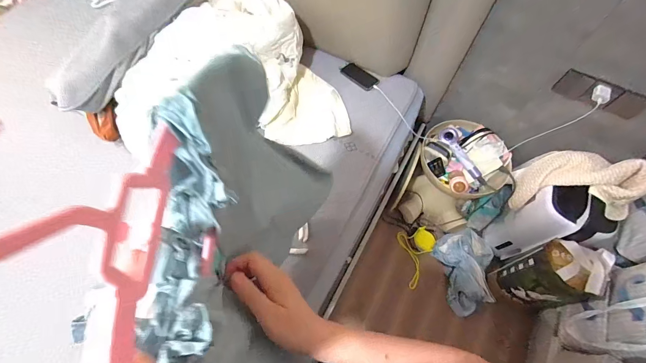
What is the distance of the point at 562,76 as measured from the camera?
1.014 m

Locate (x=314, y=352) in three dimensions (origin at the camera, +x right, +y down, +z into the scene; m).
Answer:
(-0.009, 0.188, 0.339)

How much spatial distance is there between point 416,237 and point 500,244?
35.1cm

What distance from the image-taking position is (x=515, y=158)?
1332 mm

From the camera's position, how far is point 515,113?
121.9 cm

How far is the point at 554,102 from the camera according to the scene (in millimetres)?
1087

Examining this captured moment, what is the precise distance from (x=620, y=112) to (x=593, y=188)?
271mm

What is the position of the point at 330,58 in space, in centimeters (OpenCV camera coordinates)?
(3.2, -50.4, 126.5)

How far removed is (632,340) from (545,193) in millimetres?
466

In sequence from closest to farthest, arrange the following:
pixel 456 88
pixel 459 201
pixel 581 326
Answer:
pixel 581 326 → pixel 456 88 → pixel 459 201

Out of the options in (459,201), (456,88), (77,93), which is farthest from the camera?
(459,201)

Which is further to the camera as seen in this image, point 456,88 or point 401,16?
point 456,88

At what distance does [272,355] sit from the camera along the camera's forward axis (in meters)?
0.338

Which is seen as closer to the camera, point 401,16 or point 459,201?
point 401,16

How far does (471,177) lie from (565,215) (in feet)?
1.090

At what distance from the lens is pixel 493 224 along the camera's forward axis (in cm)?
136.2

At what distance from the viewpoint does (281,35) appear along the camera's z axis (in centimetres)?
102.1

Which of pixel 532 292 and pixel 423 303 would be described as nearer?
pixel 532 292

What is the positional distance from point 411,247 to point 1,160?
180.6cm

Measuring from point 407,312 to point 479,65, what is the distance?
1048 millimetres

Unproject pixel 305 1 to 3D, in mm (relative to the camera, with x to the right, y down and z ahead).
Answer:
(-65, -649, 1116)

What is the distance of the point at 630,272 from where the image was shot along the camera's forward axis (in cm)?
94.8

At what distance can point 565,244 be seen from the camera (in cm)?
103.4
